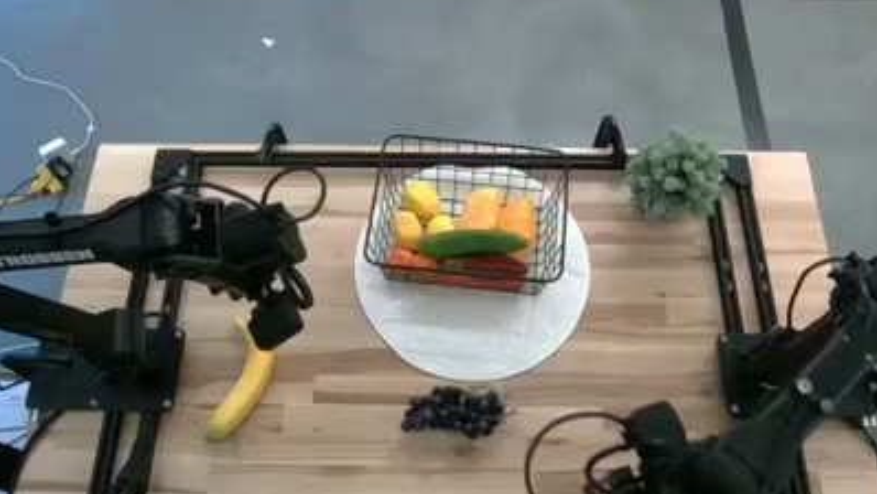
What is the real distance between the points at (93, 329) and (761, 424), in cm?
76.3
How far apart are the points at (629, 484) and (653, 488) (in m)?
0.04
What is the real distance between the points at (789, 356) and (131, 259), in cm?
77.1
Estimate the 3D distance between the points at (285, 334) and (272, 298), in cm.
5.0
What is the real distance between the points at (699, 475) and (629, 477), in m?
0.19
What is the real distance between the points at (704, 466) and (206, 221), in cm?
53.1
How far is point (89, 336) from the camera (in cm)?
87.0
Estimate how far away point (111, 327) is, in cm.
89.9
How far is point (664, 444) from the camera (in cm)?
72.5
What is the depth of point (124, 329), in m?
0.91
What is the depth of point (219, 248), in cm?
72.2
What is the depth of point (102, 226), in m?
0.69
